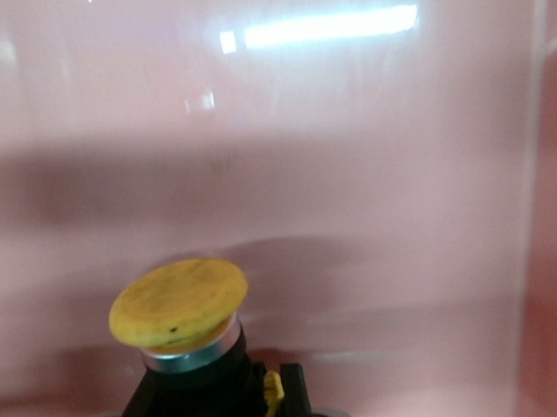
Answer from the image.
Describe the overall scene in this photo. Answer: A rounded yellow cap with dark smudges sits on a silver ring and a black base near the bottom of the view. Behind it is a glossy pinkish surface with blurry darker bands. A bright white strip of light shows near the top.
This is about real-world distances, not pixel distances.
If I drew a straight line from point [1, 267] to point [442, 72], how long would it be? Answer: Approx. 17.2cm.
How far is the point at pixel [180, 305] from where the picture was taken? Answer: Approx. 12.6cm.
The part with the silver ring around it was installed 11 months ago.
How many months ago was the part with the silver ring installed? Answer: It was installed 11 months ago.
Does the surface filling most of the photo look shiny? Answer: Yes, it looks shiny.
